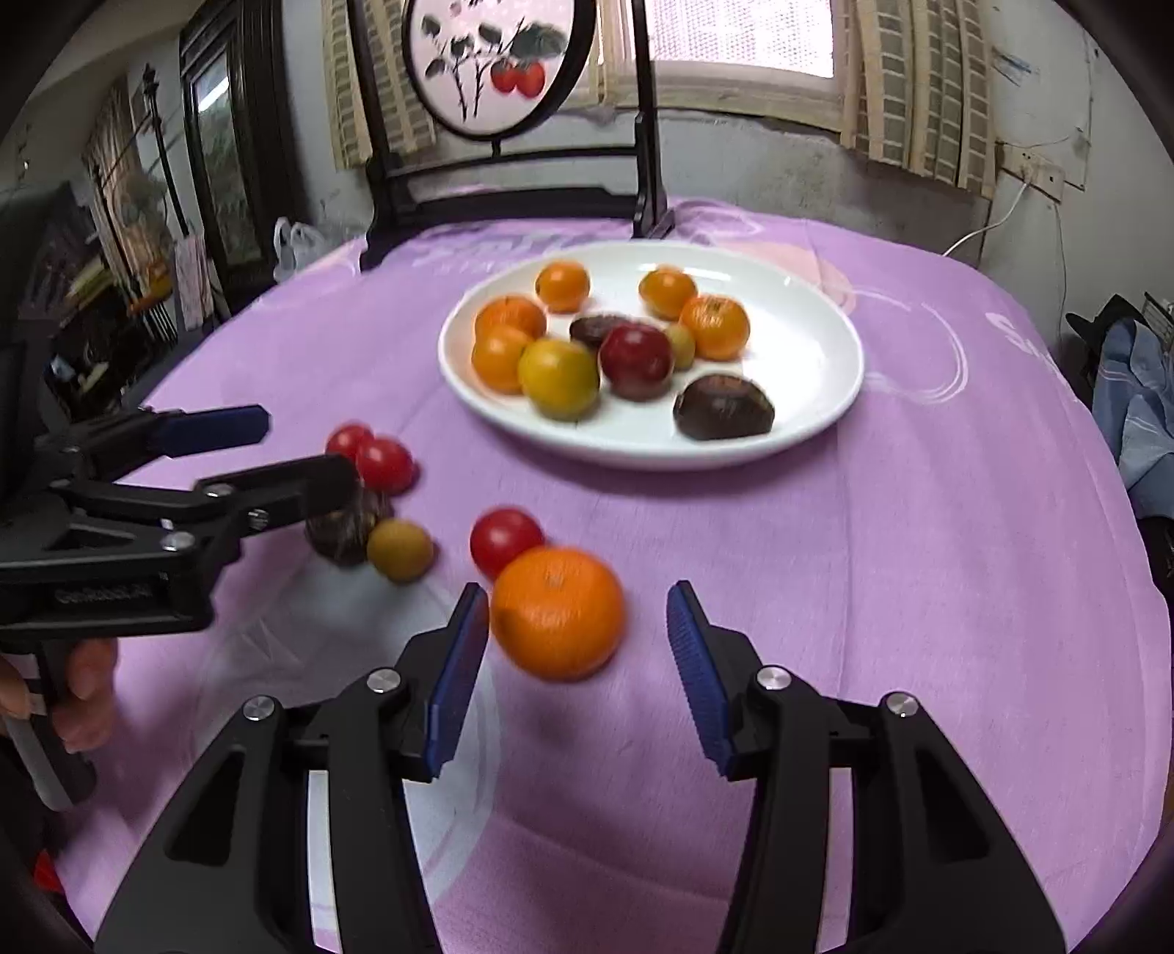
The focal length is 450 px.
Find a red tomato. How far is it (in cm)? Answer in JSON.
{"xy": [503, 534], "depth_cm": 16.5}
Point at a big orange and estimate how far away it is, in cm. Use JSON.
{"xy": [556, 607], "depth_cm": 12.9}
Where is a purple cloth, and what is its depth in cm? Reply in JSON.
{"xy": [947, 548], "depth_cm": 15.4}
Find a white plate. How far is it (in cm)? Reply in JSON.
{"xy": [805, 356], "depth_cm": 24.6}
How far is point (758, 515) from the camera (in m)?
0.19
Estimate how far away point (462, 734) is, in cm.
13.5
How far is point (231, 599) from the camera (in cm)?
17.5
